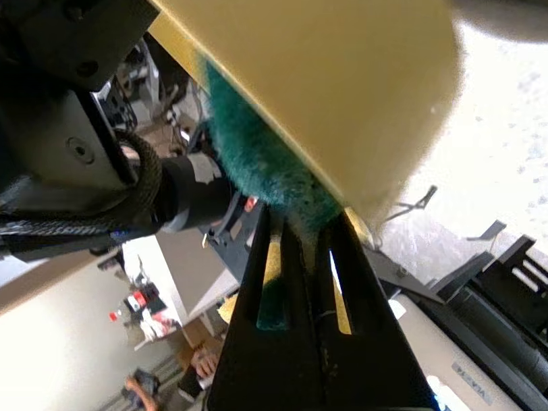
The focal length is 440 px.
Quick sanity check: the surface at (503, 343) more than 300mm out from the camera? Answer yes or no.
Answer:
yes
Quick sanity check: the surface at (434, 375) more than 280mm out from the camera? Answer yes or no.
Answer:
yes
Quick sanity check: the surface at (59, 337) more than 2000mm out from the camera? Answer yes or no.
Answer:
yes
